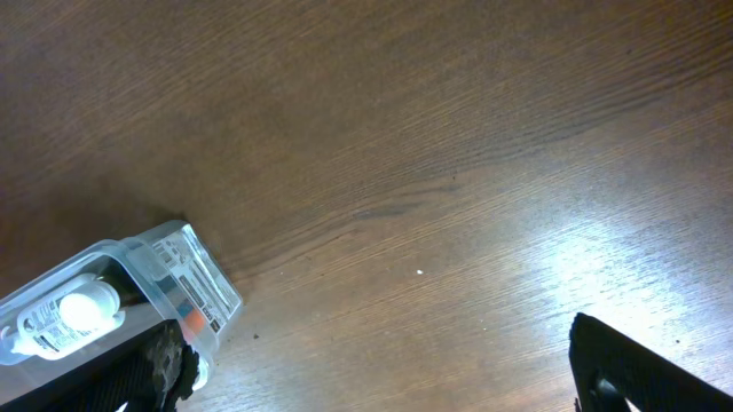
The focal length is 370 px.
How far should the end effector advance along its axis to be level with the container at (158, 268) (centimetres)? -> approx. 16.1cm
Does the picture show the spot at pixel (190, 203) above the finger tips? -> yes
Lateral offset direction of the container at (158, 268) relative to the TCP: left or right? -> left
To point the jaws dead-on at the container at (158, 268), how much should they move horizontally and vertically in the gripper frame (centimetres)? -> left 15.6cm; down 8.9cm
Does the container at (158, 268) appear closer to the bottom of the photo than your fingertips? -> no
